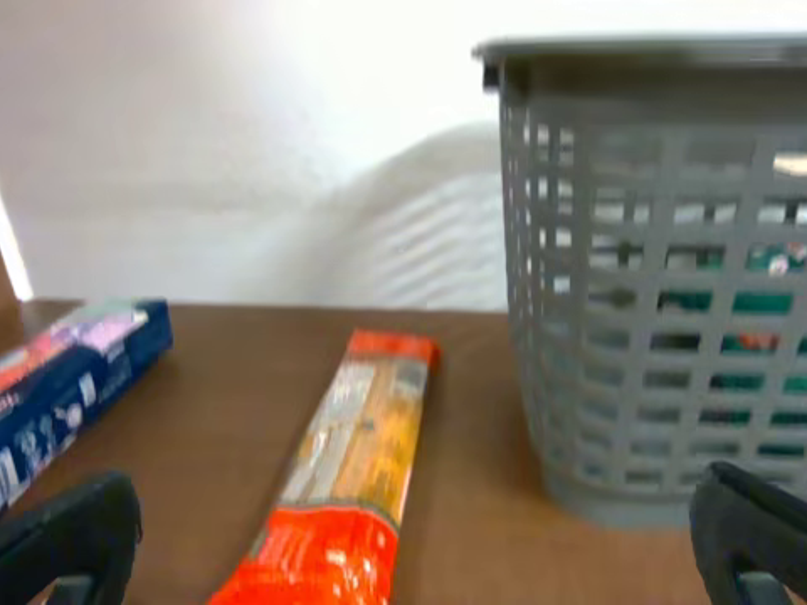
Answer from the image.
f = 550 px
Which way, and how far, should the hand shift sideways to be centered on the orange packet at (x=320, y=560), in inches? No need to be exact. 2 to the left
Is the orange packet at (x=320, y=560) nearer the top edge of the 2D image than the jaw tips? no
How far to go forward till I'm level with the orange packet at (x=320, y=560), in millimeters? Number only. 120
